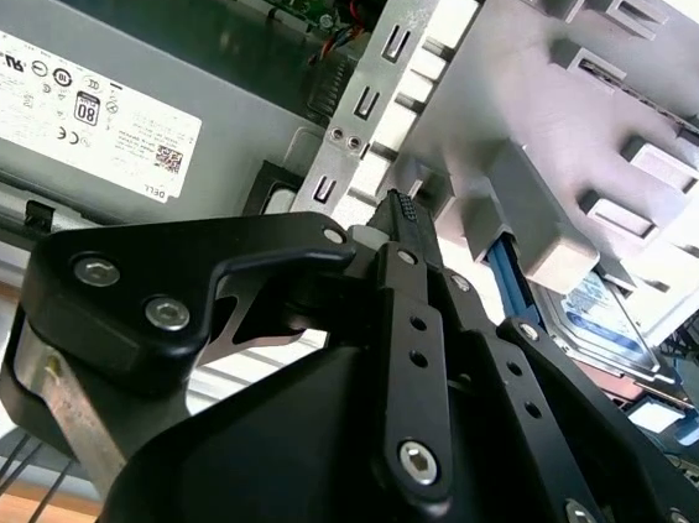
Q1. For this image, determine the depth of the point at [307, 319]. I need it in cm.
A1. 11.0 centimetres

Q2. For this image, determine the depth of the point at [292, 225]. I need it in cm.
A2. 11.1 centimetres

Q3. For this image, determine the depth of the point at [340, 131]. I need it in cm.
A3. 17.8 centimetres

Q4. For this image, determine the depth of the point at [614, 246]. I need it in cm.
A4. 38.4 centimetres

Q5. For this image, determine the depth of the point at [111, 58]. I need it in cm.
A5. 18.0 centimetres

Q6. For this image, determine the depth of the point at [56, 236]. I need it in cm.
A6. 7.9 centimetres

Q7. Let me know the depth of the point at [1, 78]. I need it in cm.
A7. 18.6 centimetres

